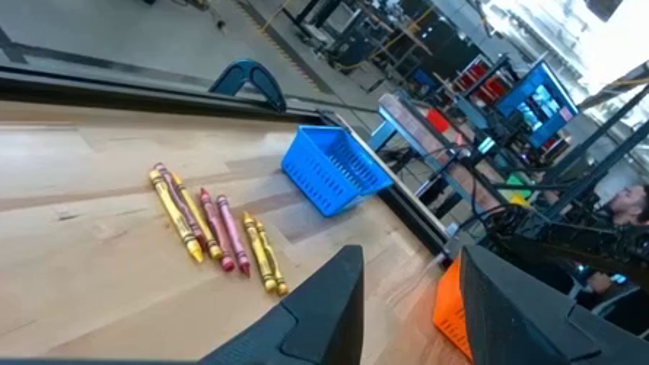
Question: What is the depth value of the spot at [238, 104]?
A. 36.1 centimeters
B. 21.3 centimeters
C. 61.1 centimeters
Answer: C.

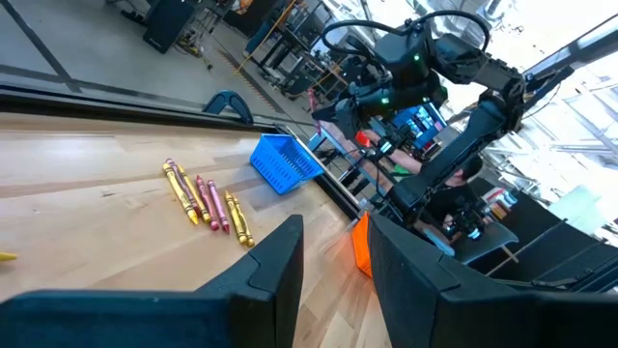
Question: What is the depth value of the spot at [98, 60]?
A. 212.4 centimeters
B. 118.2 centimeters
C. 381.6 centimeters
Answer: A.

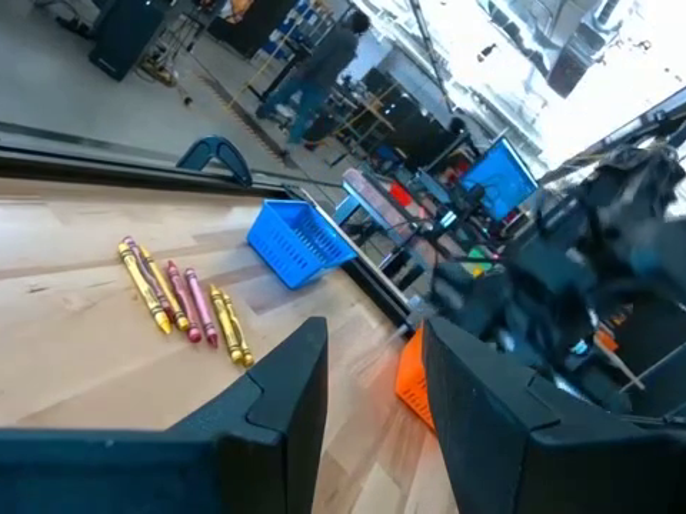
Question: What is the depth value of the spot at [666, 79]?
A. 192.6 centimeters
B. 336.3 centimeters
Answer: B.

